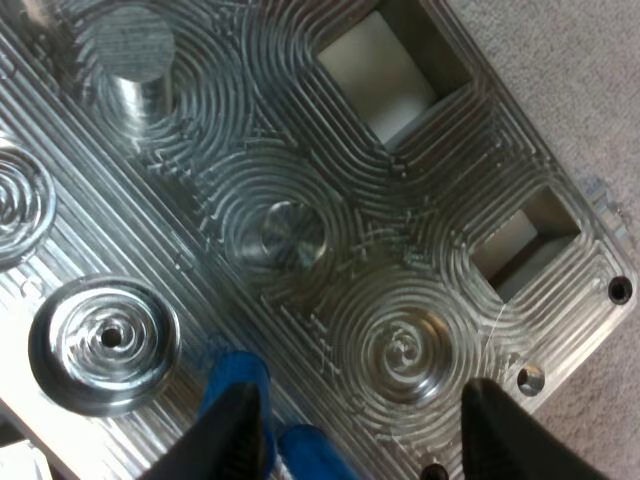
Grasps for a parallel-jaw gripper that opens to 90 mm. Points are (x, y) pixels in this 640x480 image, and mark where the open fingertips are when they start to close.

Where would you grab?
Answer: [[205, 243], [336, 234]]

